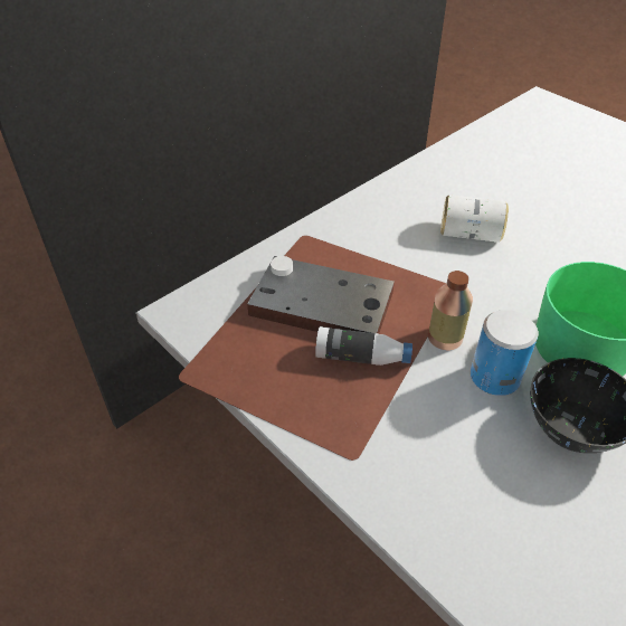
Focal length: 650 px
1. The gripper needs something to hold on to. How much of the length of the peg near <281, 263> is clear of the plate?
12mm
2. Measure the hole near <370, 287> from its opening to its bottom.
4mm
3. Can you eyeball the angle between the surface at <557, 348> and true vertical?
5 deg
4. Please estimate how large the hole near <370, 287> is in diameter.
19mm
